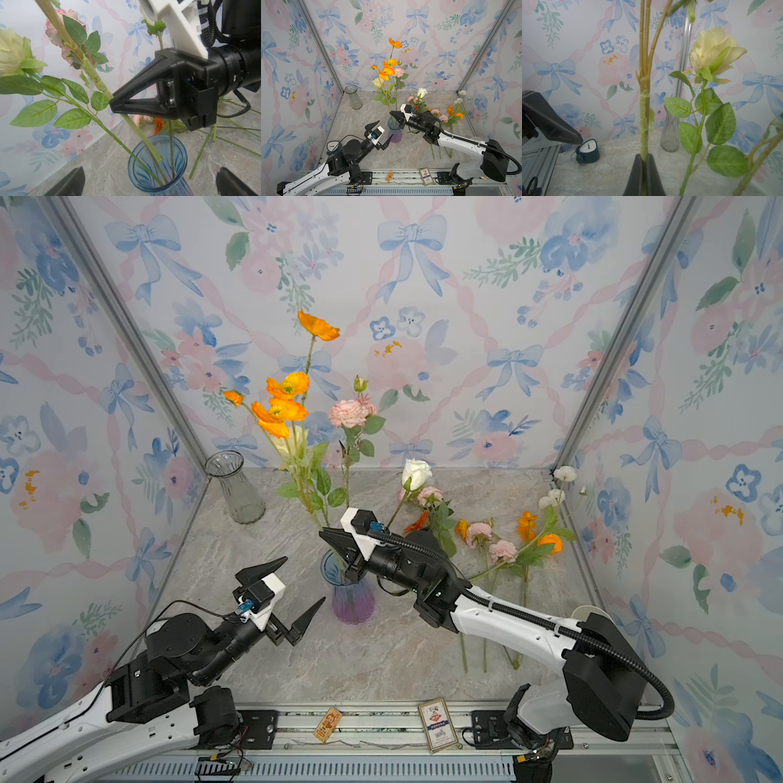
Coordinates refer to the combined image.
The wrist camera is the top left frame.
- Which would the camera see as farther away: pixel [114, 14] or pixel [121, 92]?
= pixel [114, 14]
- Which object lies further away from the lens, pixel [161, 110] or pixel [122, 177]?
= pixel [122, 177]
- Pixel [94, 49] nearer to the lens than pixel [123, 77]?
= yes
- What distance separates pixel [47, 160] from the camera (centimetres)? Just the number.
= 65.3
